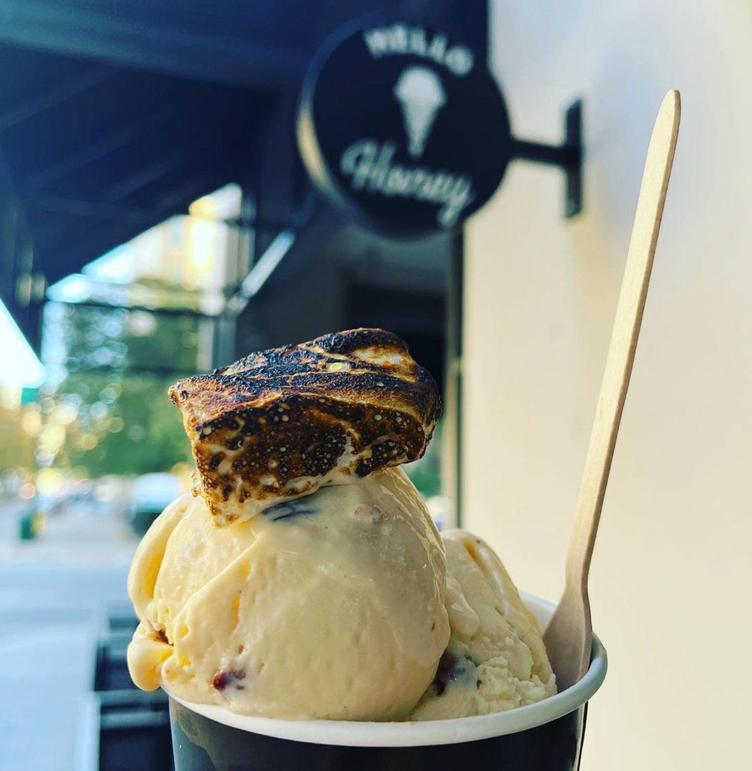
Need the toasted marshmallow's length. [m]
~0.050 m.

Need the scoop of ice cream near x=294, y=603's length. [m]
~0.061 m.

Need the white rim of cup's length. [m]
~0.080 m.

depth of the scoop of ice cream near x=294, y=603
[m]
~0.193 m.

